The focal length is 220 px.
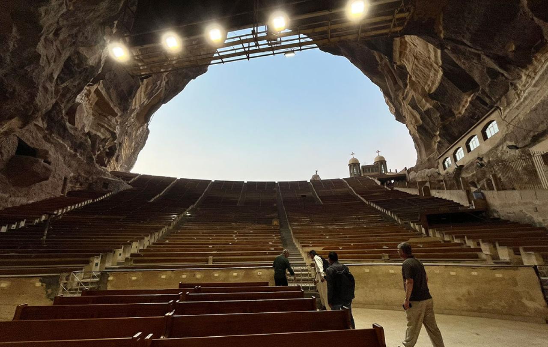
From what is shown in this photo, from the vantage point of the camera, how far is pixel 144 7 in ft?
43.8

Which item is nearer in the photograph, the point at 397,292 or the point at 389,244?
the point at 397,292

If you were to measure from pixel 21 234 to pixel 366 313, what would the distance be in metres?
11.1

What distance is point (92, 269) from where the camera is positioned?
17.1ft

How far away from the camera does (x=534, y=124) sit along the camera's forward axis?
392 inches

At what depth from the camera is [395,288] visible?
4.70m

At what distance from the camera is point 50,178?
12.9 metres

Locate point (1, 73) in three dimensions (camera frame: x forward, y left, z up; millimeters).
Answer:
(6984, 8528, 3137)

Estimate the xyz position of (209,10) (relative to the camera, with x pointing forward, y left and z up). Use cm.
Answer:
(1216, 351, 889)

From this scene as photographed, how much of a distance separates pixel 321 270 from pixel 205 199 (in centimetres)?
1611

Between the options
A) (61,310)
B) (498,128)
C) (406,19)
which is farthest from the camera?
(498,128)

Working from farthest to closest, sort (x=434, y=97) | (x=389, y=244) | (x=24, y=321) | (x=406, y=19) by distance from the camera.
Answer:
(x=434, y=97) → (x=406, y=19) → (x=389, y=244) → (x=24, y=321)

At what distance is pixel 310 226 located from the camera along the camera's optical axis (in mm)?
10859

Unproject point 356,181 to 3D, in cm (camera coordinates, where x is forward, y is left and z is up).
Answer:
(2609, -962, -92)

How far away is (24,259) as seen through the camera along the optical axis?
5.57m

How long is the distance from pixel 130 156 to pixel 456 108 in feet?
118

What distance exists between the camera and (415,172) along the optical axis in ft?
81.9

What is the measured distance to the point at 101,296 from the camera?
280 cm

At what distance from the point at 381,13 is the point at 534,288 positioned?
11.9 metres

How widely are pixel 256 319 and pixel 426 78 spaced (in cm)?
1975

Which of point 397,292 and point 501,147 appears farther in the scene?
point 501,147

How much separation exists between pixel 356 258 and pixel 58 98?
1597cm

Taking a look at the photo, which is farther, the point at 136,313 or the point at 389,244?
the point at 389,244
